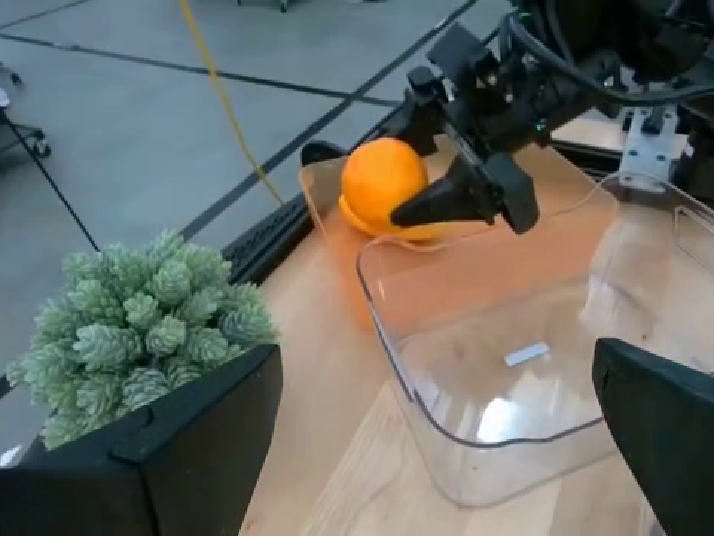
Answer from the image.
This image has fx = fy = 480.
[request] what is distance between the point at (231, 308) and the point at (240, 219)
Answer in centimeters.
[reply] Around 171.1 cm.
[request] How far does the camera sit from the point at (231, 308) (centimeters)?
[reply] Around 30.0 cm.
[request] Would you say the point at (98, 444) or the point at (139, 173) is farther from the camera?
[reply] The point at (139, 173).
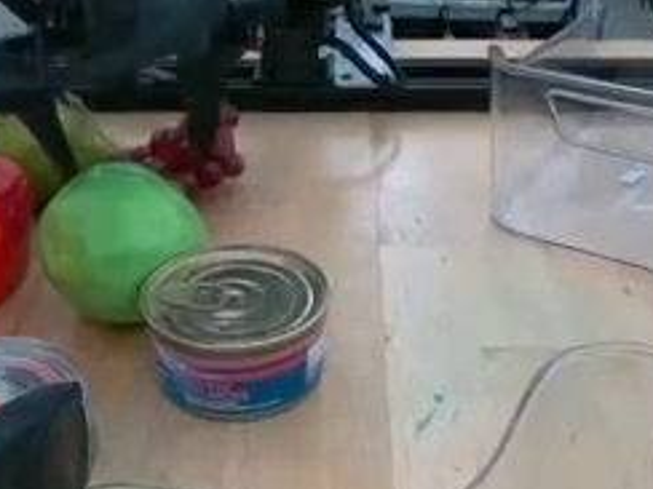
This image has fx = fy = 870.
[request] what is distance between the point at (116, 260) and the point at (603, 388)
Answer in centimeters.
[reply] Around 23.6 cm.
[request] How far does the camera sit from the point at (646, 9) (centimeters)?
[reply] Around 67.5 cm.
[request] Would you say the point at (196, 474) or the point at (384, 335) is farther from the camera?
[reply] The point at (384, 335).
